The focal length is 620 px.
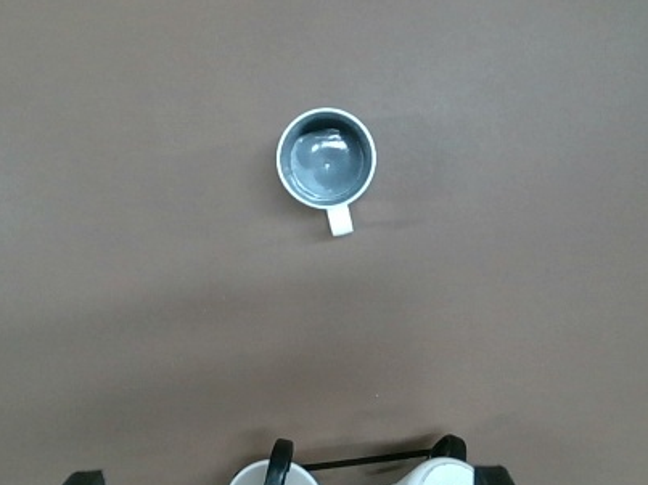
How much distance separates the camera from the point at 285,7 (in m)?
0.597

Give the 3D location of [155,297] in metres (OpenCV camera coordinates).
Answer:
(-0.171, 0.056, 0.633)

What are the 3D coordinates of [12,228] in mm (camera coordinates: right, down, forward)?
(-315, -14, 629)

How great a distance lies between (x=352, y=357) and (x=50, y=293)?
1.034 feet

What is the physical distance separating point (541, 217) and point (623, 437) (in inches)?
9.75

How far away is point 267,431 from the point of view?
64.5 centimetres

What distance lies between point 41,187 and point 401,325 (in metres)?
0.387

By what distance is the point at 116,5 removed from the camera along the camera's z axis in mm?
601

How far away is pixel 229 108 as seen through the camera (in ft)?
2.000

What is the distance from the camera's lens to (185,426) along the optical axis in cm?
64.7

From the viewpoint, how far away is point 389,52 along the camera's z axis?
599 millimetres

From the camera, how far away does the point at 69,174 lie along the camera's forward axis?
0.621 m

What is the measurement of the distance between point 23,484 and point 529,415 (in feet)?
1.773

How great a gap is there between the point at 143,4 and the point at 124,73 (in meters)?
0.068

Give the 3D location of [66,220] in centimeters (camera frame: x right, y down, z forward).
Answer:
(-25.8, -2.2, 62.6)

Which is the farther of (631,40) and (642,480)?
(642,480)

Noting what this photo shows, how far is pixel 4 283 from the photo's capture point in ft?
2.086

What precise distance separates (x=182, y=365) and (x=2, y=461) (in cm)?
22.5

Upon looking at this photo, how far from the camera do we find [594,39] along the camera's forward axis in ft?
1.939
